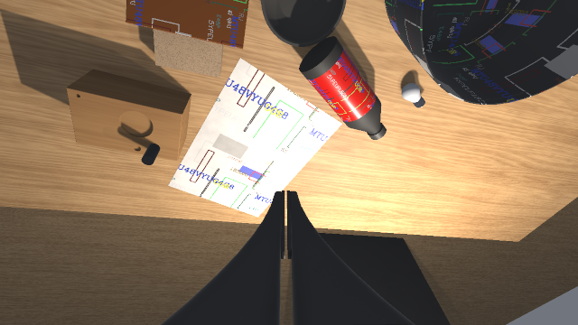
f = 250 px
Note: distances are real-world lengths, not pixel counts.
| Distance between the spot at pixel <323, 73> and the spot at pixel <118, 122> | 28 cm |
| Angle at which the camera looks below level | 51 deg |
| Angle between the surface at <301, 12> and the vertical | 90 deg |
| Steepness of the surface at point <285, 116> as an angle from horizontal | 0 deg |
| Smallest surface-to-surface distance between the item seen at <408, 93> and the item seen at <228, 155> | 11 cm |
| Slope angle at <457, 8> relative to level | 0 deg |
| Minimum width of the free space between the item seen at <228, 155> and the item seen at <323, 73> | 2 cm |
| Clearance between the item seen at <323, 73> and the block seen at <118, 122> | 17 cm |
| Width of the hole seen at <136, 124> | 4 cm |
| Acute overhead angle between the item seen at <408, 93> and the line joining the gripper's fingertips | 42 deg |
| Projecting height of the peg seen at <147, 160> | 3 cm |
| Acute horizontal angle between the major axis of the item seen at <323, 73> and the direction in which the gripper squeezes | 49 deg |
